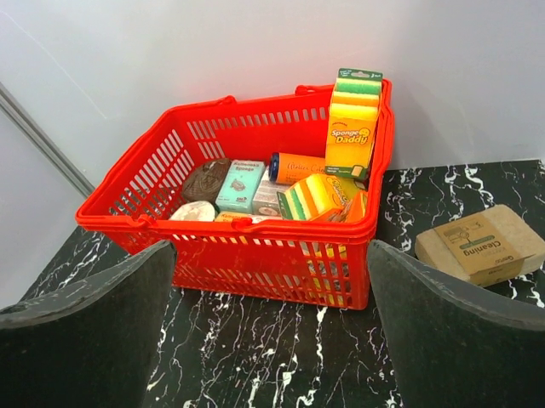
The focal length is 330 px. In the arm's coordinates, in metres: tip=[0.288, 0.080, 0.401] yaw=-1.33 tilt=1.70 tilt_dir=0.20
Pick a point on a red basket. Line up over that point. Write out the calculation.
Red basket: at (295, 261)
Going straight down, the gripper lands: below the picture
Gap right in the picture ~ -0.041 m
Gap up in the picture ~ 0.179 m
Picture right, in the arm's axes = (cos(yaw), sin(yaw)) = (cos(-1.33), sin(-1.33)) = (0.238, -0.971)
Picture up, in the arm's axes = (-sin(yaw), cos(yaw)) = (0.971, 0.238)
Move = gap right * picture right + gap up * picture up = -0.041 * (0.238, -0.971) + 0.179 * (0.971, 0.238) = (0.164, 0.082) m
Target = tip + move = (0.288, 0.080) + (0.164, 0.082) = (0.452, 0.162) m
Distance to move = sqrt(0.164**2 + 0.082**2) = 0.183 m
Lined up before the move (within 0.02 m)? 0.183 >= 0.02, so no
